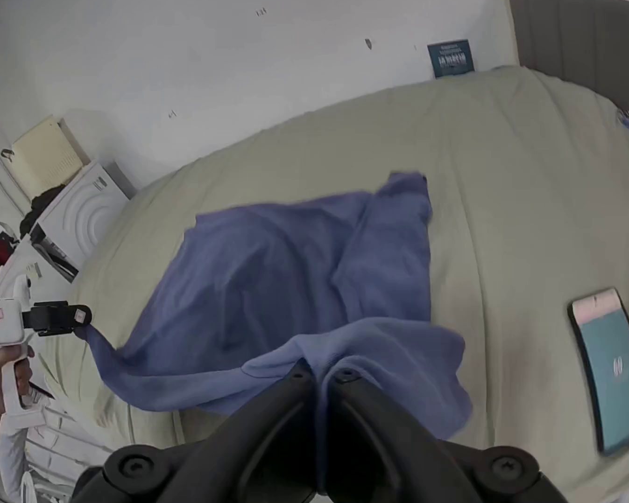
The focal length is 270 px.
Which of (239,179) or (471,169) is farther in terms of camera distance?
(239,179)

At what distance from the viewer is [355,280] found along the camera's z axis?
0.311m

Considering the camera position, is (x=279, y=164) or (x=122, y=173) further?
(x=122, y=173)

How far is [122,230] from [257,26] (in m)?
1.019

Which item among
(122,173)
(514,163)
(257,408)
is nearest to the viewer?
(257,408)

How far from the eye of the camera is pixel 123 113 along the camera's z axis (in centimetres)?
109.1

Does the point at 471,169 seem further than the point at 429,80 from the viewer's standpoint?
No

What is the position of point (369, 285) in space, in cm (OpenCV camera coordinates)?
(6.3, 3.9, 30.0)

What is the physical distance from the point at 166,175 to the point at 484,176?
1442mm

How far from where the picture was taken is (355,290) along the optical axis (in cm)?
30.3

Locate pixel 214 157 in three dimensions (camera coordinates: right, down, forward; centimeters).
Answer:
(-43.7, -40.8, 105.3)

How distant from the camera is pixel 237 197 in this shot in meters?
0.644

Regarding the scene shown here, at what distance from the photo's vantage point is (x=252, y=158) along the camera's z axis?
2.673 feet

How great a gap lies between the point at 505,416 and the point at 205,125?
4.679 ft

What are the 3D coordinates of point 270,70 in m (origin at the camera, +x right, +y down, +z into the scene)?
(-0.186, -0.748, 0.922)

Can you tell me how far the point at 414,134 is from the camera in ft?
1.720

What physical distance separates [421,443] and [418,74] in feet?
3.822

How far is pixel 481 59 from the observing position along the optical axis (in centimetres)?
73.4

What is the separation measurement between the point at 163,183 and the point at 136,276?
72.2 cm

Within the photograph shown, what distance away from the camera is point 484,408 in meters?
0.184

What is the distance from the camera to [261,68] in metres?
0.918

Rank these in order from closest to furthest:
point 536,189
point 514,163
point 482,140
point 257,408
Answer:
point 257,408, point 536,189, point 514,163, point 482,140

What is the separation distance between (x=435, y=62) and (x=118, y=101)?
61.67 inches
